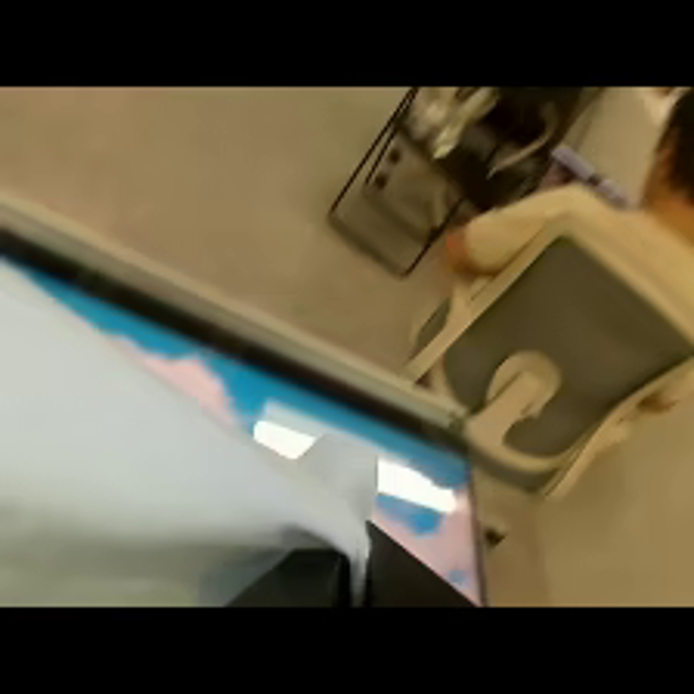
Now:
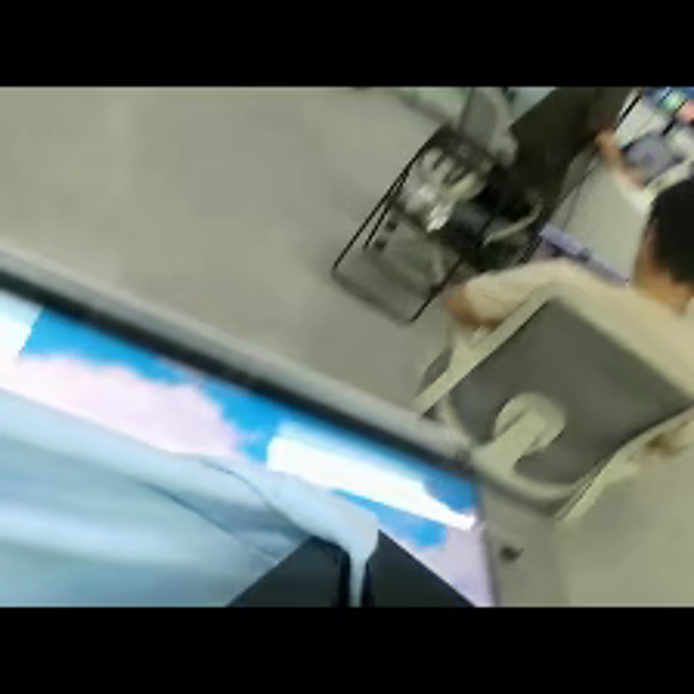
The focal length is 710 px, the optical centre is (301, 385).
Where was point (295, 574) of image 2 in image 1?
on the gripper
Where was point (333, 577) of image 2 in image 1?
on the gripper
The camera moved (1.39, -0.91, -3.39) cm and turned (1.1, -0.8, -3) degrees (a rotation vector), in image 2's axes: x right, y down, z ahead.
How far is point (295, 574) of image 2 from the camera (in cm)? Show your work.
Same point in image 1: it moves with the camera, so can't triangulate
Depth by eye ≈ 12.8 cm
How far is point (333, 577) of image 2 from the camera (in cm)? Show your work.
Same point in image 1: it moves with the camera, so can't triangulate
Depth by eye ≈ 13.0 cm
